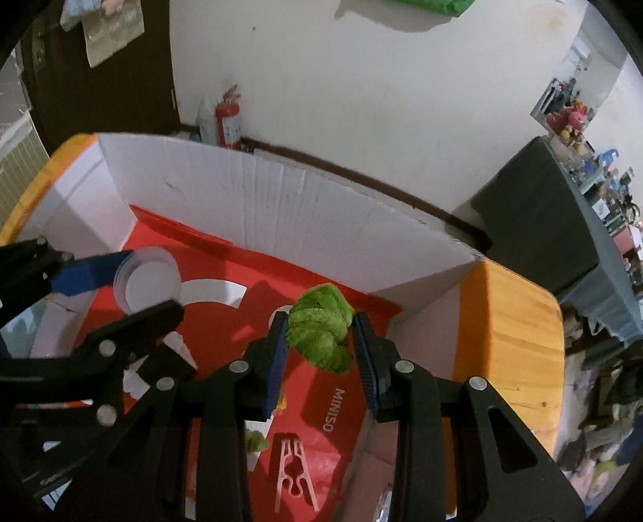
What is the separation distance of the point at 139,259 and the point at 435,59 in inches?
41.67

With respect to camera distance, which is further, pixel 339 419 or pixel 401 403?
pixel 339 419

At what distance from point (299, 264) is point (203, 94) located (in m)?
1.411

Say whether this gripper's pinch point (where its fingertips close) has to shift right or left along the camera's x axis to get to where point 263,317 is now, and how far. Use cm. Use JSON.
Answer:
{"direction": "left", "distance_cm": 4.4}

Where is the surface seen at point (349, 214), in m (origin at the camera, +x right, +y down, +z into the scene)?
(0.016, -0.021, 0.126)

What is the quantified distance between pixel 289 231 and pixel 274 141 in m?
1.277

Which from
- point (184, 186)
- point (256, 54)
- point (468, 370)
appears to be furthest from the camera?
point (256, 54)

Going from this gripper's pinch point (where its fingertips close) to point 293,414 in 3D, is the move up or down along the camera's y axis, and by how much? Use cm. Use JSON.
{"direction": "down", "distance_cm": 7.8}

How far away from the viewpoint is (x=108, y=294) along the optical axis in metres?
0.162

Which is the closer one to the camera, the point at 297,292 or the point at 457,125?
the point at 297,292

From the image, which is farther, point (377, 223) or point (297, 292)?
point (297, 292)

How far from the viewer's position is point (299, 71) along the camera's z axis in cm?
85.9

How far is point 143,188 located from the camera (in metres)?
0.156

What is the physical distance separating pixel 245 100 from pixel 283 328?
1313mm

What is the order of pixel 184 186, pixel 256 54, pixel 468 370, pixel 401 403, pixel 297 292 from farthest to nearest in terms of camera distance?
pixel 256 54, pixel 297 292, pixel 184 186, pixel 468 370, pixel 401 403

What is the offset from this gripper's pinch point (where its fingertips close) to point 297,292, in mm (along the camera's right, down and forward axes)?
(-19, -7, 68)

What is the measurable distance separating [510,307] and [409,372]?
0.272m

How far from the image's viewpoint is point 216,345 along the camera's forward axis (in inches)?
6.59

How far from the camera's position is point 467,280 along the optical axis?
0.121 metres

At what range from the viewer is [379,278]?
0.521 ft

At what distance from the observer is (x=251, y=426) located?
0.141 metres

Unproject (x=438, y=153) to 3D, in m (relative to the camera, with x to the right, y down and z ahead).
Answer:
(0.555, -0.479, 0.993)

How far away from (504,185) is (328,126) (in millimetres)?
886

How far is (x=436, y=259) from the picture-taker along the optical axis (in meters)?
0.127

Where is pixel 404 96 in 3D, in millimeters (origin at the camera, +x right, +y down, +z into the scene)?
(352, -659, 829)

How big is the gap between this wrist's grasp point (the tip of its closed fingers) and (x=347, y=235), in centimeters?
5.1

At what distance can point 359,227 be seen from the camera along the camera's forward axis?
13.1 cm
